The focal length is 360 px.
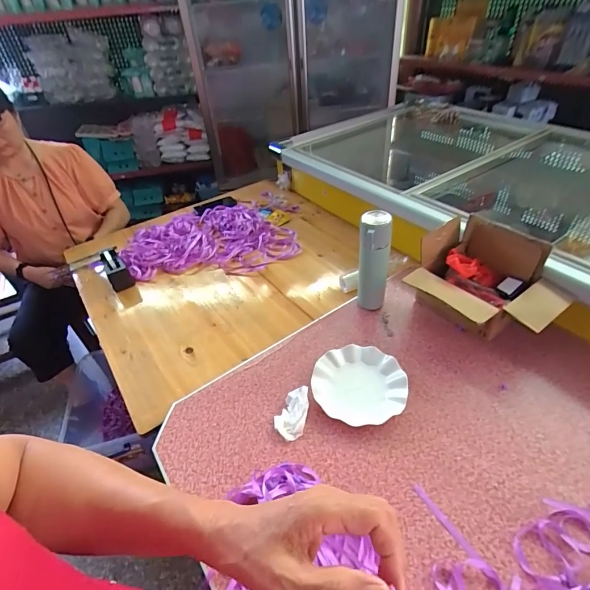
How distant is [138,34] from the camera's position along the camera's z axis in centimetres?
207.1

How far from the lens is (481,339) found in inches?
30.24

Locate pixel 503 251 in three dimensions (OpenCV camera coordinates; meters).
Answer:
(0.460, -0.096, 0.788)

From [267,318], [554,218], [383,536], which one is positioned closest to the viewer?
[383,536]

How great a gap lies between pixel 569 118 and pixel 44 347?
2.482 metres

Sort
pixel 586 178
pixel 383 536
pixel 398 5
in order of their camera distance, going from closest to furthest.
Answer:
pixel 383 536
pixel 398 5
pixel 586 178

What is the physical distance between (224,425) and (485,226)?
70.2 centimetres

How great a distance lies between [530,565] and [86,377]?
156.1cm

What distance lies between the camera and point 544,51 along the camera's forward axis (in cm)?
147.2

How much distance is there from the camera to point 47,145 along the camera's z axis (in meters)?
1.322

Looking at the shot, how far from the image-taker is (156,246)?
116.3cm

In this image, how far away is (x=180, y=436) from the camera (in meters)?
0.673

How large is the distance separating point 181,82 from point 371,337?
6.931ft

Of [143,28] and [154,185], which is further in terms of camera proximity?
[154,185]

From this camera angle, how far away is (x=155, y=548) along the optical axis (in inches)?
11.01

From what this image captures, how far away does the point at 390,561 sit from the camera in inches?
8.84

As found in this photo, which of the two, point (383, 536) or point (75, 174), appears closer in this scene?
point (383, 536)

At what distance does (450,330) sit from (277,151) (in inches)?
37.21

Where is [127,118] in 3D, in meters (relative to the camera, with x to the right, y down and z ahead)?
(-1.051, -1.105, 2.274)

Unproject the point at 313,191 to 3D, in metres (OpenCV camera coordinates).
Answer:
(0.072, -0.392, 1.369)

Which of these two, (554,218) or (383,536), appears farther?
(554,218)

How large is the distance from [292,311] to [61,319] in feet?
3.655

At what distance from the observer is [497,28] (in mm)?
1682
